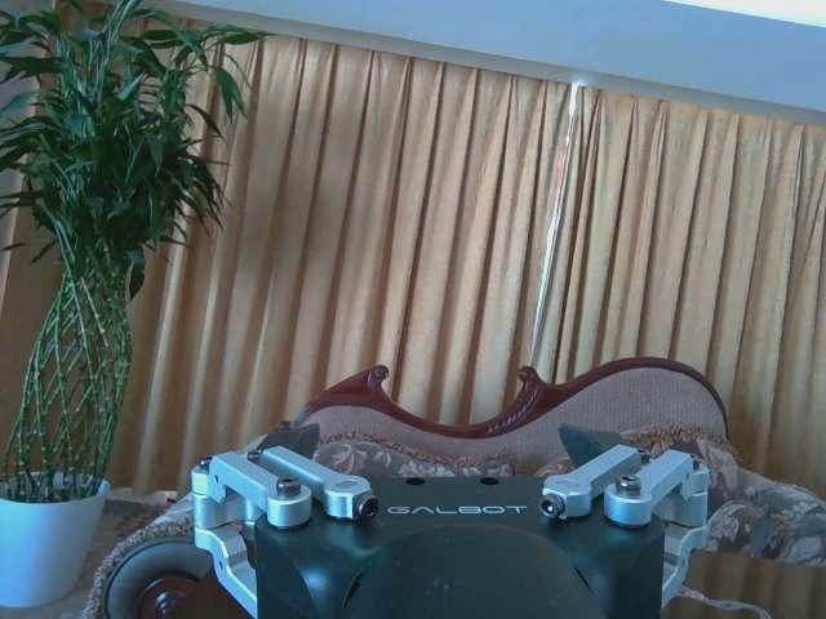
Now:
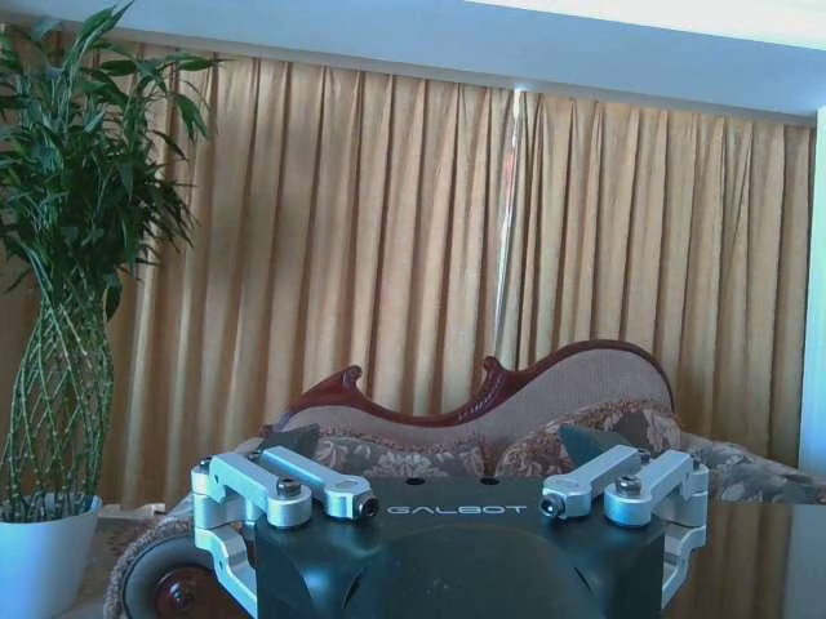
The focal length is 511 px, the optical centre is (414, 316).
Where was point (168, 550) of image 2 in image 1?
[161, 551]
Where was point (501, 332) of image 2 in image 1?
[540, 342]
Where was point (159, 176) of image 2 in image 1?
[192, 152]
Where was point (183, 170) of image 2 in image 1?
[220, 149]
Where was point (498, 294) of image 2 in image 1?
[540, 301]
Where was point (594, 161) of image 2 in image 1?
[653, 165]
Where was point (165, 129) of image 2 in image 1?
[205, 106]
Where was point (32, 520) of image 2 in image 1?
[37, 500]
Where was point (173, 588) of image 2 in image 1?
[160, 598]
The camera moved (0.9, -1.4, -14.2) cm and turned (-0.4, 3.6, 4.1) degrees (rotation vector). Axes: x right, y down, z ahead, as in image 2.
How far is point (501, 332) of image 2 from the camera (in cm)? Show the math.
In image 1: (540, 342)
Lens distortion: small
With the camera's turn undone = (540, 342) rotated by (0.4, -3.6, -4.1) degrees = (508, 330)
Shift in x = 508 - 501 = 7 px, too small to triangulate
Estimated depth ≈ 265.1 cm
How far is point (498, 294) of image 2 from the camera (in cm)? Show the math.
In image 1: (540, 301)
Lens distortion: small
With the camera's turn undone = (540, 301) rotated by (0.4, -3.6, -4.1) degrees = (505, 290)
Shift in x = 505 - 498 = 7 px, too small to triangulate
Estimated depth ≈ 265.3 cm
